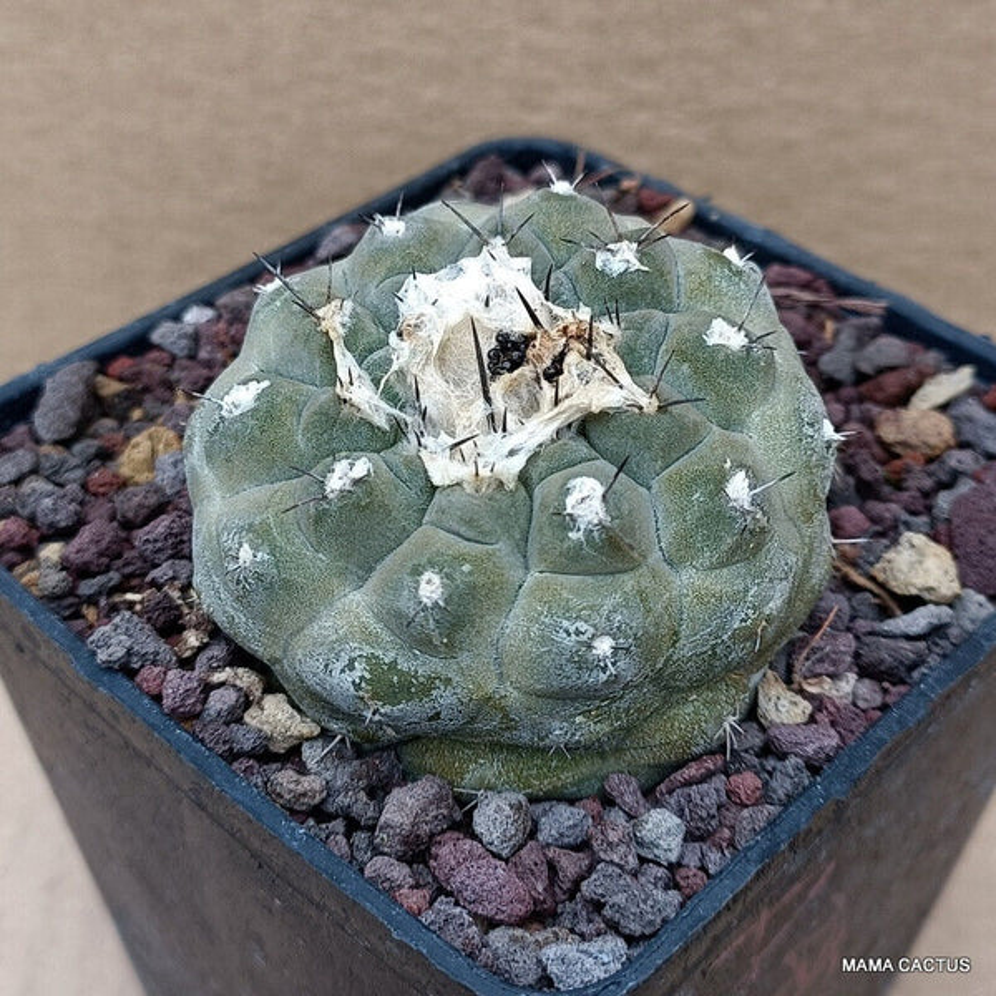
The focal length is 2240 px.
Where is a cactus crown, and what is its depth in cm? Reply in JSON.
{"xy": [515, 490], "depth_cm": 17.4}
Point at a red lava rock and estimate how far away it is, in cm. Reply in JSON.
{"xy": [414, 817], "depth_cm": 18.4}
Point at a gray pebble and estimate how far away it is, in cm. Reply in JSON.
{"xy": [130, 644], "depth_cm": 19.6}
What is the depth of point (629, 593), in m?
0.17
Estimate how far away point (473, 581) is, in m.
0.17
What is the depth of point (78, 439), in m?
0.23
